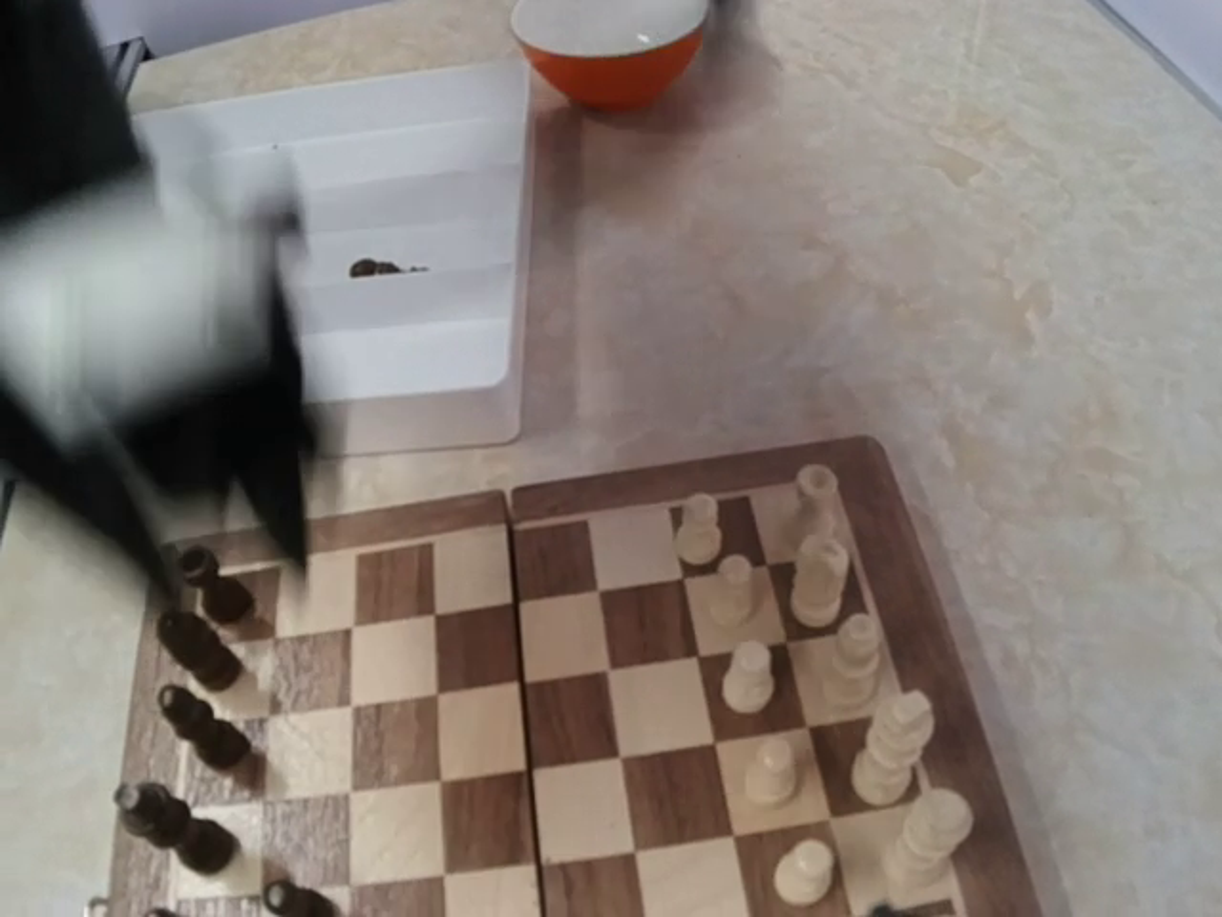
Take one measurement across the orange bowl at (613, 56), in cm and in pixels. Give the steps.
True span ≈ 9.7 cm
Opposite edges: (526, 55), (694, 55)
Span in the image = 694 - 526 = 168 px
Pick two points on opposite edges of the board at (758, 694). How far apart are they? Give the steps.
True span ≈ 14.4 cm
Opposite edges: (525, 717), (964, 675)
Span in the image = sqrt((964 - 525)^2 + (717 - 675)^2) = 441 px
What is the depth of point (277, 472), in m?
0.228
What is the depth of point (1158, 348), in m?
0.414
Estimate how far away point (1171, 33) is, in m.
0.589
